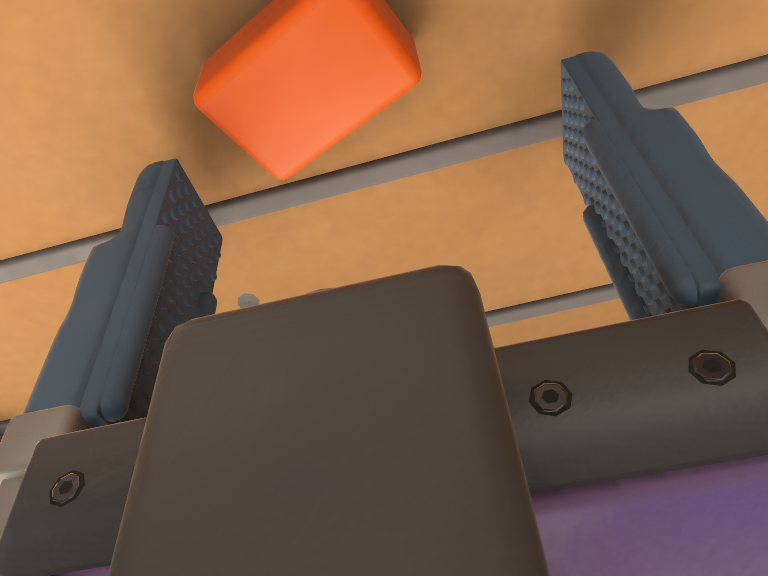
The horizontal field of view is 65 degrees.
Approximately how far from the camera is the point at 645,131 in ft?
0.367

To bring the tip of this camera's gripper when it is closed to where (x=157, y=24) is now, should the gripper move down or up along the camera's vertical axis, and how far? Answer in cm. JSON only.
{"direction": "up", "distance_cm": 2.8}

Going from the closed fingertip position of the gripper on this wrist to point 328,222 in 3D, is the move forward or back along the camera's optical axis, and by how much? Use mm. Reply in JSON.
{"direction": "forward", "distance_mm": 31}

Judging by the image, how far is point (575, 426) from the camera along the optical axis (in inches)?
2.58

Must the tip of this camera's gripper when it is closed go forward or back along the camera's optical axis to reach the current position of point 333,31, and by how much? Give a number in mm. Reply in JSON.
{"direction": "back", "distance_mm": 31}

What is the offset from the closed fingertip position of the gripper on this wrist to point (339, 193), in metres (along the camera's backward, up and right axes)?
(-0.021, -0.006, -0.011)

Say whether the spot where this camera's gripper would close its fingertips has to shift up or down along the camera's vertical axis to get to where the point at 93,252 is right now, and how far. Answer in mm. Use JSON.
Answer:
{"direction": "down", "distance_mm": 26}

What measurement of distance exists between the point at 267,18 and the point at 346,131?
0.096ft

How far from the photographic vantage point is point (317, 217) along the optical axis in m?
0.184

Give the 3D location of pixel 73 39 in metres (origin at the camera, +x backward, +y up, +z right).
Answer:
(-0.141, 0.058, -0.073)

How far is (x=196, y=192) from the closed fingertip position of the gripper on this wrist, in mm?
48

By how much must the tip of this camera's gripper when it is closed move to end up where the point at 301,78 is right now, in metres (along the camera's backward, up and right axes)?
(0.024, 0.012, -0.016)

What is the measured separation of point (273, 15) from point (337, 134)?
0.029 meters

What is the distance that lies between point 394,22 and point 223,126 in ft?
0.148

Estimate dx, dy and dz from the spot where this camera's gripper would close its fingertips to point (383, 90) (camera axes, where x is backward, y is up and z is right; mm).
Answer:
(21, 10, 2)

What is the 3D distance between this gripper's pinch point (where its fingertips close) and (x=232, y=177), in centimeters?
4.4

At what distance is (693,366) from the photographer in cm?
6.7

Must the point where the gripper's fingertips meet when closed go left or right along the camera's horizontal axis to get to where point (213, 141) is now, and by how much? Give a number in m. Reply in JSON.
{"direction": "left", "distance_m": 0.044}

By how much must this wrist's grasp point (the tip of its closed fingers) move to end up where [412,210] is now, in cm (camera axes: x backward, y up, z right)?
(-3.0, -1.0, 1.1)

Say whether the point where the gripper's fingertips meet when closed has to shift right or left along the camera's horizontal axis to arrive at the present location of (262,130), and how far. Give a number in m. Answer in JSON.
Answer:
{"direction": "left", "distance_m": 0.026}
